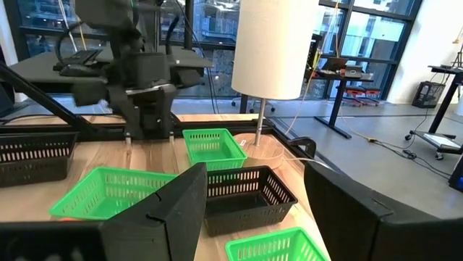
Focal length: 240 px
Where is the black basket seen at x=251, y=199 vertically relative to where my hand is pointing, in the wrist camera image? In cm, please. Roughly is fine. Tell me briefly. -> A correction of 22 centimeters down.
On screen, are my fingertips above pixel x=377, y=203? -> Yes.
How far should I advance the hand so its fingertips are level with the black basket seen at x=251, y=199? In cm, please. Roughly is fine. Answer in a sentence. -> It's 28 centimeters.
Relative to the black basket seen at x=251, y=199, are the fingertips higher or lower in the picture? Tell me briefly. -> The fingertips are higher in the picture.
